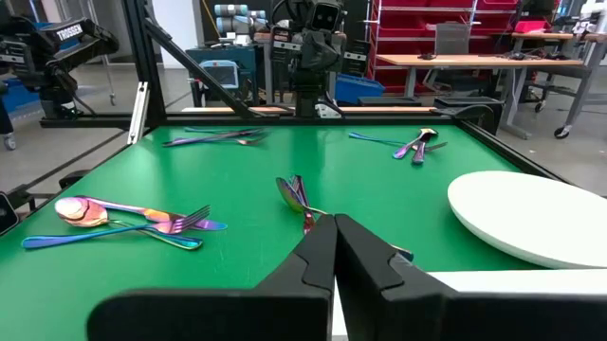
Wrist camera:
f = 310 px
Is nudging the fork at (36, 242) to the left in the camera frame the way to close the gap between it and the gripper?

no

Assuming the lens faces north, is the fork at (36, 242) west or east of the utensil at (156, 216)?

west

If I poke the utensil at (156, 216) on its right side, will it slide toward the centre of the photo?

no

